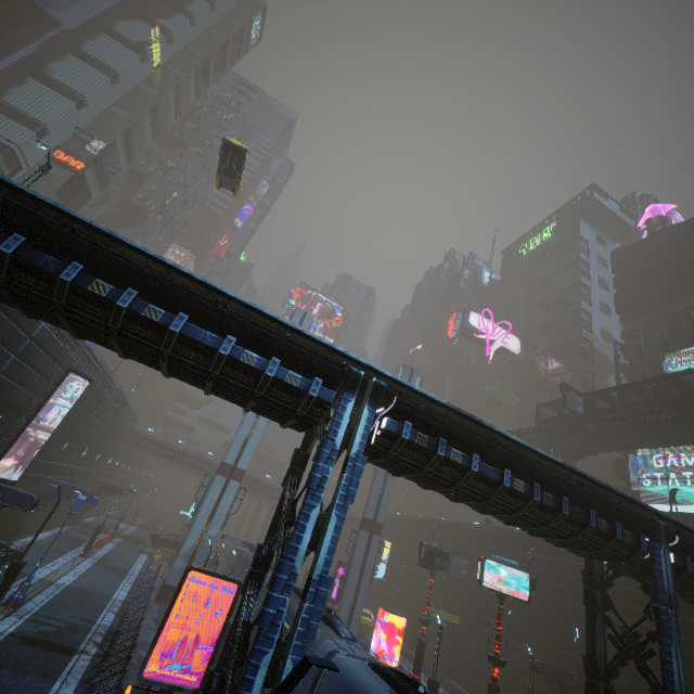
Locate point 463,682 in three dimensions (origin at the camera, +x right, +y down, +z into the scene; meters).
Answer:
(10.65, 30.66, 31.70)

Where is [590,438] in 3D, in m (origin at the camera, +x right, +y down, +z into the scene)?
(23.55, 8.86, 33.56)

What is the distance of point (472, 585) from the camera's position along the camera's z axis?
117 feet

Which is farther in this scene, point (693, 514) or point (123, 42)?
point (123, 42)

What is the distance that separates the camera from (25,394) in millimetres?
18172

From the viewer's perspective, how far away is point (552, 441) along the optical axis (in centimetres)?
3678

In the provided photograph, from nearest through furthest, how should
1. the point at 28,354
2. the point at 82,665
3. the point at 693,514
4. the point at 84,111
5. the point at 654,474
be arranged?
1. the point at 82,665
2. the point at 28,354
3. the point at 693,514
4. the point at 654,474
5. the point at 84,111

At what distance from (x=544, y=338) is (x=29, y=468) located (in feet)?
233

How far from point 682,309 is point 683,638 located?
35569mm

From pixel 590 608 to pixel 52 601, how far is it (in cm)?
2693

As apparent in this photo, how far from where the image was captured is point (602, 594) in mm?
14781

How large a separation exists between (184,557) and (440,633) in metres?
18.7

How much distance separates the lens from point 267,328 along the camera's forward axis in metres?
9.86

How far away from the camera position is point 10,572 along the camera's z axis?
1492 centimetres

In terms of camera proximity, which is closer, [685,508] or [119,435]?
[685,508]

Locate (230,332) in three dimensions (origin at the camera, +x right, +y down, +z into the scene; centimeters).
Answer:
(-322, -40, 959)

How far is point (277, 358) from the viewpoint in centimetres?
1000

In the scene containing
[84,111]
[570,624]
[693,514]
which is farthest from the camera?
[84,111]

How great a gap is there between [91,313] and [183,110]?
60.9m

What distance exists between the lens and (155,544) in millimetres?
38750

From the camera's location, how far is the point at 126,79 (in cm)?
4331

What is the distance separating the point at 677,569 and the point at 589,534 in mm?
4878

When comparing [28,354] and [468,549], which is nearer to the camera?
[28,354]
